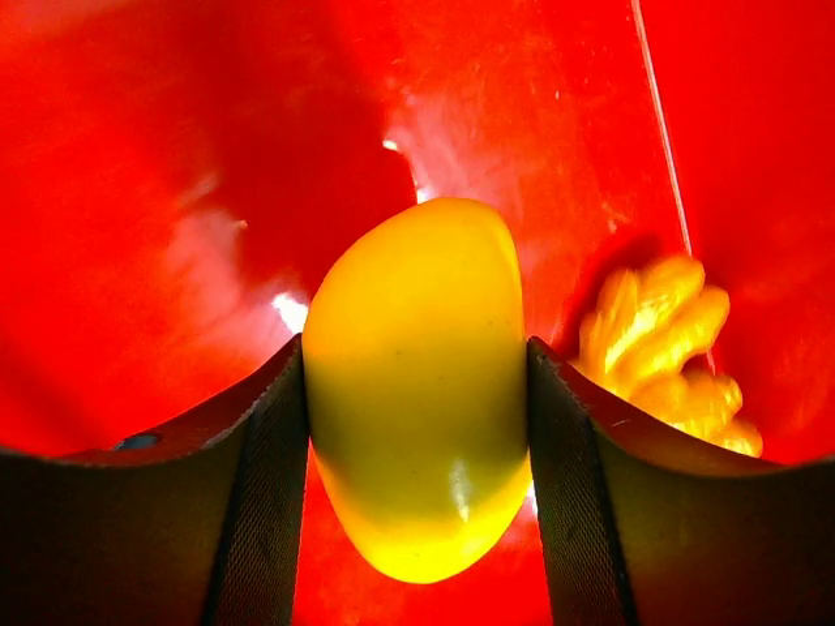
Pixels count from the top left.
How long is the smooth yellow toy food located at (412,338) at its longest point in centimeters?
9.6 cm.

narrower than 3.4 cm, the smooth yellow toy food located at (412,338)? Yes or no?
No.

